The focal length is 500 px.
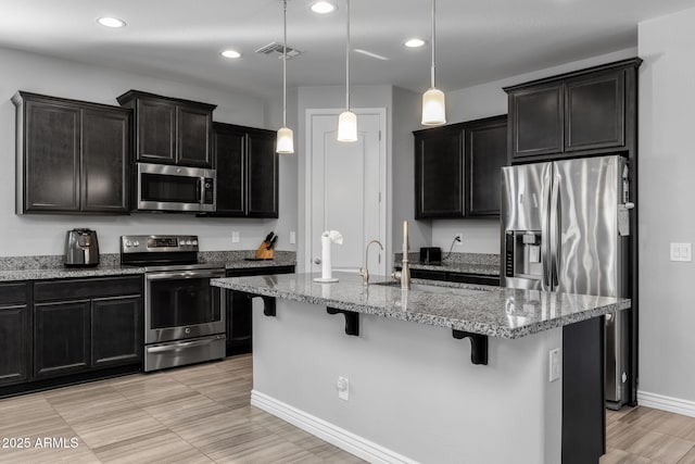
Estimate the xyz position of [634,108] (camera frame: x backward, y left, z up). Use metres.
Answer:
(-3.45, -1.97, 0.85)

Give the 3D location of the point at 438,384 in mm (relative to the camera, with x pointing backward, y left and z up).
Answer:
(-2285, -413, -692)

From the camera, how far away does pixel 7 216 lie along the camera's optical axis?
13.2 ft

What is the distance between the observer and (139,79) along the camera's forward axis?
476 cm

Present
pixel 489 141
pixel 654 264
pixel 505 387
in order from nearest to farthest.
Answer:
pixel 505 387 < pixel 654 264 < pixel 489 141

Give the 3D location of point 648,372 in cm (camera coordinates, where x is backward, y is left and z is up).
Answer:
(-346, -207, -96)

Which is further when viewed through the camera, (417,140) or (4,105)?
(417,140)

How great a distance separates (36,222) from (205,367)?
6.10 feet

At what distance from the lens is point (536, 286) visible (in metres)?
3.70

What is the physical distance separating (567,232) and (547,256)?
0.22 meters

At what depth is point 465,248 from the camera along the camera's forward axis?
5.19 metres

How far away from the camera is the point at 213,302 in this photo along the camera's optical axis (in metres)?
4.60

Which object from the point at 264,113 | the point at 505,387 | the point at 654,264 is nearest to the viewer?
the point at 505,387

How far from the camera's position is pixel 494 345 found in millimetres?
2053

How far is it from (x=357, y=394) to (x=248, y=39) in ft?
9.07

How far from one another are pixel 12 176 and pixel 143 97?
1219 millimetres

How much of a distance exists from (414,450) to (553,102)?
9.08 feet

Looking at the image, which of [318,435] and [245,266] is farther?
[245,266]

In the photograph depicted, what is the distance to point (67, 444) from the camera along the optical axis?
2799 mm

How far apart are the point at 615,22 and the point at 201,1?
2.82m

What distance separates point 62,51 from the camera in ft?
13.5

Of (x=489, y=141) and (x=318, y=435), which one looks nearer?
(x=318, y=435)

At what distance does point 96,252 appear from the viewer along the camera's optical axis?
4.25 meters
